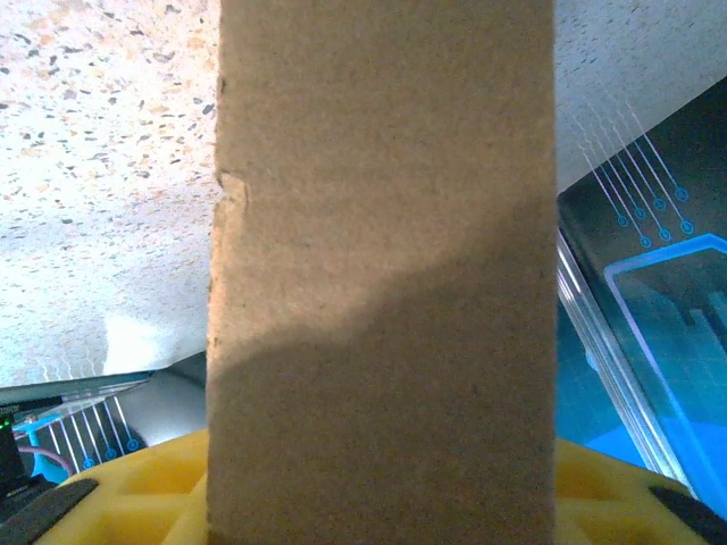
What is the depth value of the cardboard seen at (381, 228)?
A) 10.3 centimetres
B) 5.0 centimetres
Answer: B
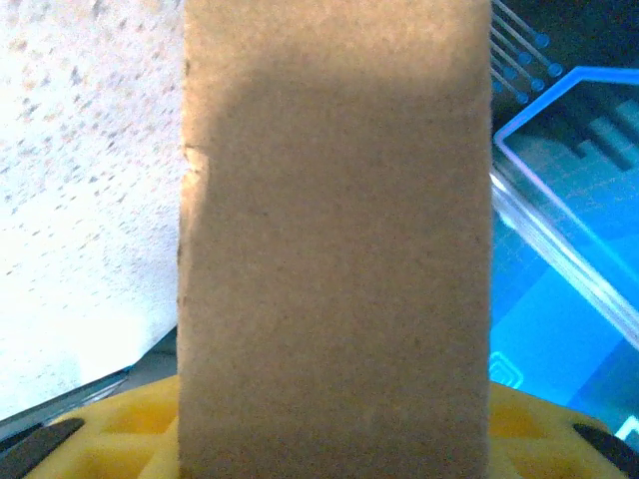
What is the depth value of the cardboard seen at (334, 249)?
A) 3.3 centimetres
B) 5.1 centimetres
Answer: B
